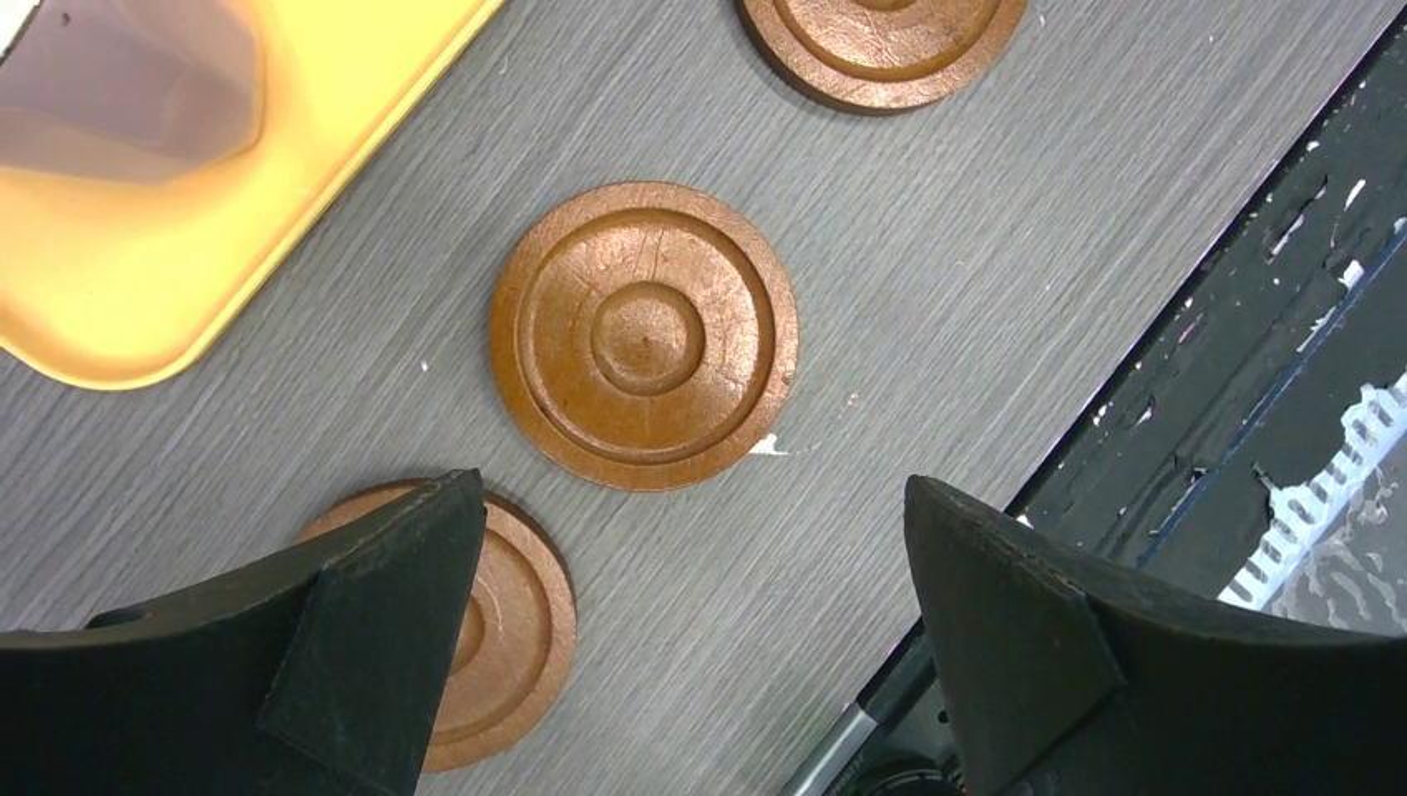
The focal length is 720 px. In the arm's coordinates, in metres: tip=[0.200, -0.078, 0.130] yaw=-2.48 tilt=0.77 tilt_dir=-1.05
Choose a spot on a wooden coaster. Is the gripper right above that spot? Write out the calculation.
Wooden coaster: at (642, 327)
Where the gripper would land: (653, 416)
Error right in the image ≈ -0.003 m
Error up in the image ≈ 0.032 m
Image right, in the arm's axes = (cos(yaw), sin(yaw)) = (cos(-2.48), sin(-2.48)) = (-0.789, -0.614)
Image up, in the arm's axes = (-sin(yaw), cos(yaw)) = (0.614, -0.789)
Move = error right · image right + error up · image up = -0.003 · (-0.789, -0.614) + 0.032 · (0.614, -0.789) = (0.022, -0.023) m
New position = tip + move = (0.200, -0.078) + (0.022, -0.023) = (0.222, -0.101) m
Distance to move = √(0.022² + (-0.023)²) = 0.032 m
Lined up (within 0.02 m)? 0.032 ≥ 0.02, so no
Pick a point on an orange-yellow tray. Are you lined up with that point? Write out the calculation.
Orange-yellow tray: at (133, 264)
Where the gripper would land: (653, 416)
Error right in the image ≈ -0.171 m
Error up in the image ≈ 0.052 m
Image right, in the arm's axes = (cos(yaw), sin(yaw)) = (cos(-2.48), sin(-2.48)) = (-0.789, -0.614)
Image up, in the arm's axes = (-sin(yaw), cos(yaw)) = (0.614, -0.789)
Move = error right · image right + error up · image up = -0.171 · (-0.789, -0.614) + 0.052 · (0.614, -0.789) = (0.167, 0.064) m
New position = tip + move = (0.200, -0.078) + (0.167, 0.064) = (0.367, -0.014) m
Distance to move = √(0.167² + 0.064²) = 0.179 m
Lined up (within 0.02 m)? 0.179 ≥ 0.02, so no
